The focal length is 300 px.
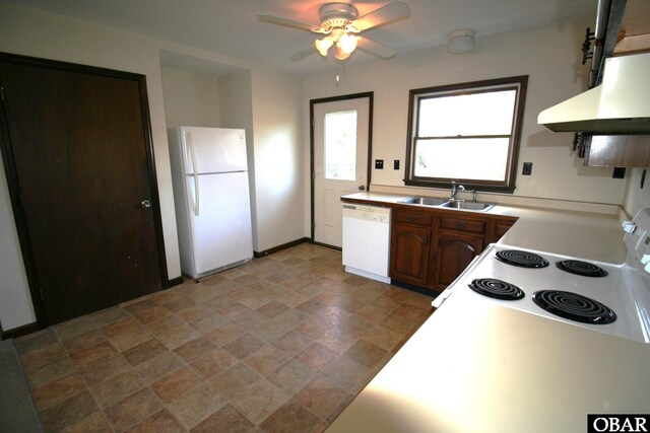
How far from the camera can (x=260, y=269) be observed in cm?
372

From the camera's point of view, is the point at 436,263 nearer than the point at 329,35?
No

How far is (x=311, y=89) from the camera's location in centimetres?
421

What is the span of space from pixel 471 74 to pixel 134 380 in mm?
3805

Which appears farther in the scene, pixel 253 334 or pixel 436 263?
pixel 436 263

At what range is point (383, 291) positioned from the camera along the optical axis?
3.12m

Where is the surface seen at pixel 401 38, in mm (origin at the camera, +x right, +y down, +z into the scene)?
(727, -1694, 2801)

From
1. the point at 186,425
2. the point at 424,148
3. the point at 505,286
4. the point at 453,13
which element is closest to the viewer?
the point at 505,286

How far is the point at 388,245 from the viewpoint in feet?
10.3

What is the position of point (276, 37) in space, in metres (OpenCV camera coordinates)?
(-0.45, -1.69, 2.78)

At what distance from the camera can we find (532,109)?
269 centimetres

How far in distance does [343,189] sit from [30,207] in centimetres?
316

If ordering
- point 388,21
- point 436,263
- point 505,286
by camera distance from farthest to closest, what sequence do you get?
1. point 436,263
2. point 388,21
3. point 505,286

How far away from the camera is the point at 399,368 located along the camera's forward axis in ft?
2.38

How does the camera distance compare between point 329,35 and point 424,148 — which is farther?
point 424,148

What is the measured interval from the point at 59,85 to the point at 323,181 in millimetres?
2929

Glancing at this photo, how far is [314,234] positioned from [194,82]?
2.68 metres

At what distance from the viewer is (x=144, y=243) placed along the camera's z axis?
9.78 ft

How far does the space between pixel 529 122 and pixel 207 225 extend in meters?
3.42

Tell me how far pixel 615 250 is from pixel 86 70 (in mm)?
3911

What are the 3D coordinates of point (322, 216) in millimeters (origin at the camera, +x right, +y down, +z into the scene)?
(-38, 0, 4465)

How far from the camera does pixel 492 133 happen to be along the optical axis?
2.96m

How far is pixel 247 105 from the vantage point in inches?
148
